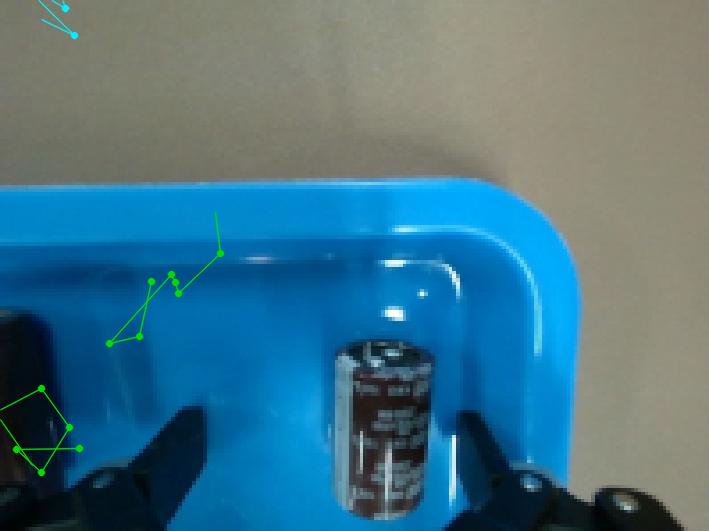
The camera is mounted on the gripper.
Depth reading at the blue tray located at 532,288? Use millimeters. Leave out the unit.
110

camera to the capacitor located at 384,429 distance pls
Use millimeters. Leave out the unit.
119

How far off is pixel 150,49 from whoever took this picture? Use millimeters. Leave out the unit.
128

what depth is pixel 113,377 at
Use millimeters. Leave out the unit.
141

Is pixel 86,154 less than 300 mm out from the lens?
Yes.

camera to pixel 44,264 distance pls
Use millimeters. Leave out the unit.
128

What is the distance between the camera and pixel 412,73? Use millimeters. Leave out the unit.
134

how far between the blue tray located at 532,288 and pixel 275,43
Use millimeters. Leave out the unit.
104

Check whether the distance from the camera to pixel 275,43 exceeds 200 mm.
No.

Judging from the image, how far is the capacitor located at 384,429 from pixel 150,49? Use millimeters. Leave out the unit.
132

